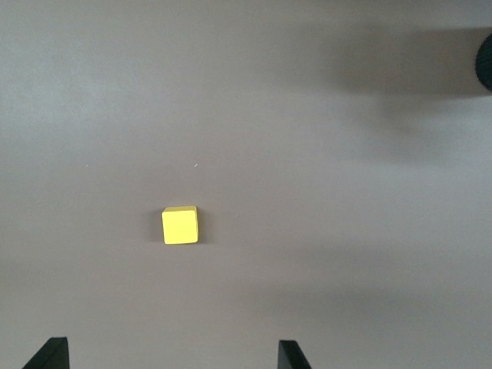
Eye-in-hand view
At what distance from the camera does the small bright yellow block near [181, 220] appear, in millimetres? 520 mm.
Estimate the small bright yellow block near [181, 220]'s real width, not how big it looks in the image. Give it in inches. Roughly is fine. 2 in.
